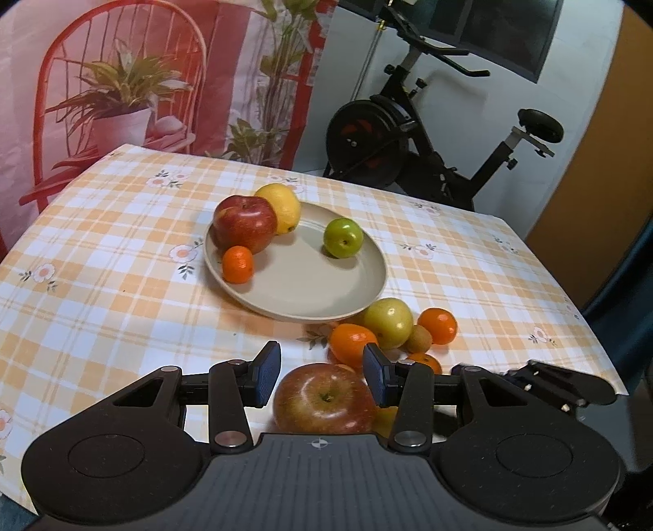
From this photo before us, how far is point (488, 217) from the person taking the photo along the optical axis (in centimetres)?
63.5

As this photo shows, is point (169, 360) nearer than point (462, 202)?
Yes

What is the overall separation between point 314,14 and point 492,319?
3.202 feet

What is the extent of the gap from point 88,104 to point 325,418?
0.626 meters

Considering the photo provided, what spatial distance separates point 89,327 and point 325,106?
160.2cm

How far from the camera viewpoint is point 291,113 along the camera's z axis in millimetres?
940

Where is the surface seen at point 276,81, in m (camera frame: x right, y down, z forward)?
(-0.130, -0.595, 0.792)

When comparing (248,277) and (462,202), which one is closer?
(248,277)

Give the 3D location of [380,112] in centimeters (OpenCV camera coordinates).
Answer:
(27.8, -75.6, 124.0)

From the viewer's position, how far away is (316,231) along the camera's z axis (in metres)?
0.381

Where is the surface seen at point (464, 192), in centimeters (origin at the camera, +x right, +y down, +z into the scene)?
(60.5, -35.4, 114.4)

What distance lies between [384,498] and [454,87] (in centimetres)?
167.0

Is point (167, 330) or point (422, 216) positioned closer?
point (167, 330)

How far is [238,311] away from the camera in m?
0.270

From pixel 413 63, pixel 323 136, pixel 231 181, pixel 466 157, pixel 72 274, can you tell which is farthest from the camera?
pixel 323 136

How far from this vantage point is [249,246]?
288mm

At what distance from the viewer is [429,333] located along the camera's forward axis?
0.281 m

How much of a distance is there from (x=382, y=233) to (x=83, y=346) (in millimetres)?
397

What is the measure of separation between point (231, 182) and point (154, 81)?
336 millimetres

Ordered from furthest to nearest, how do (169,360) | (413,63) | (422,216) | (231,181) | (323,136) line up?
1. (323,136)
2. (413,63)
3. (422,216)
4. (231,181)
5. (169,360)

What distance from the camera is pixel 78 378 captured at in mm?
173

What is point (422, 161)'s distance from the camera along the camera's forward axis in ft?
4.164

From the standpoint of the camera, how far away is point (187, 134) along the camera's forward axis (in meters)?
0.650
